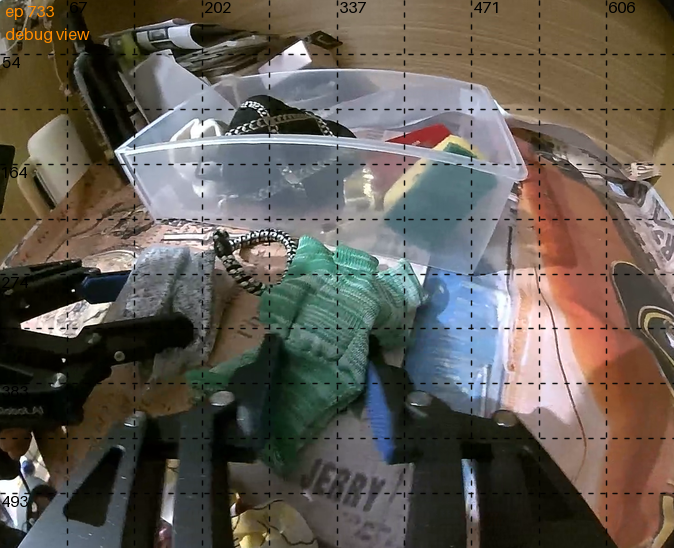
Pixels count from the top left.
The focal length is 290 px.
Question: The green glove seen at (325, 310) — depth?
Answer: 10.8 cm

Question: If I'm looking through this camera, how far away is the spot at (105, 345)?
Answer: 8.6 cm

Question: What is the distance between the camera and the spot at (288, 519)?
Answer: 6.9 cm

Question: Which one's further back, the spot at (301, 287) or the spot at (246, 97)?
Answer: the spot at (246, 97)

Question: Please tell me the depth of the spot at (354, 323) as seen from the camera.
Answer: 10.6 cm

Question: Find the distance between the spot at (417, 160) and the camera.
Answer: 11.0 cm

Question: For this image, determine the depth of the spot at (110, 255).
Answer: 19.6 cm

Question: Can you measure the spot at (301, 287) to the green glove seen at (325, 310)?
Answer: 1.4 cm

